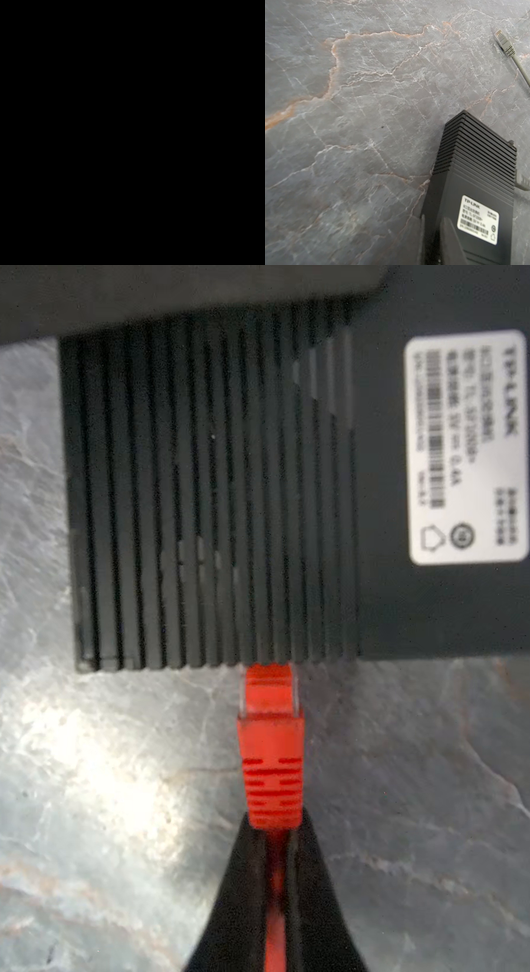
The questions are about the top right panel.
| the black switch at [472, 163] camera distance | 0.11 meters |
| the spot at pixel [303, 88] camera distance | 0.12 meters |
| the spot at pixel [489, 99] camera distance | 0.19 meters |
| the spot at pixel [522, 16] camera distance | 0.32 meters |
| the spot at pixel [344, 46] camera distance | 0.14 meters |
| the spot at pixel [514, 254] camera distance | 0.14 meters |
